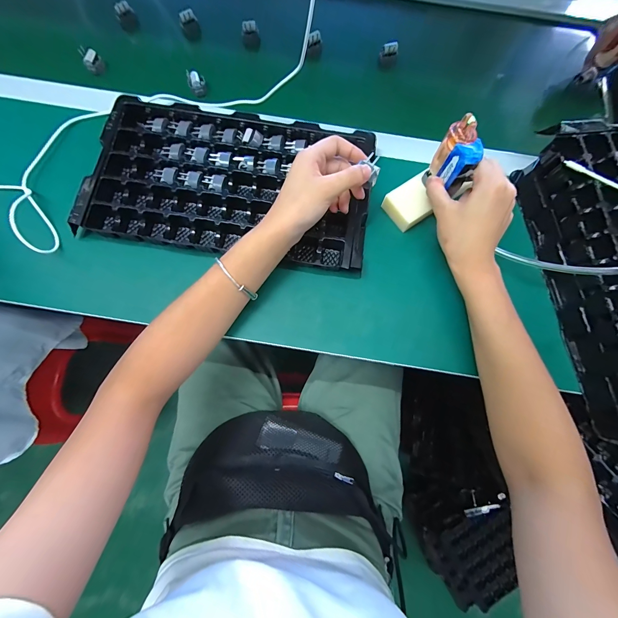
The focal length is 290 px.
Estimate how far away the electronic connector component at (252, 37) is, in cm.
47.4
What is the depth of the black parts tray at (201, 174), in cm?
38.6
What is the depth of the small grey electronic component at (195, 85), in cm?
43.5
